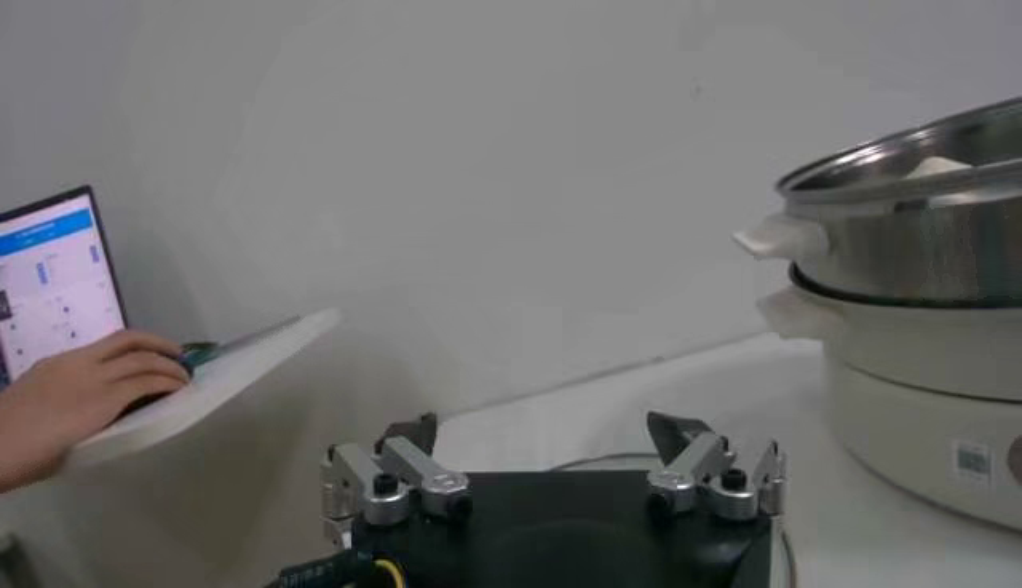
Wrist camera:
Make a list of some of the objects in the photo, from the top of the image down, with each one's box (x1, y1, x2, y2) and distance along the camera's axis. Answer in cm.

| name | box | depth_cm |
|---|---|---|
| white electric steamer pot | [735, 99, 1022, 529] | 28.9 |
| laptop | [0, 185, 126, 388] | 70.0 |

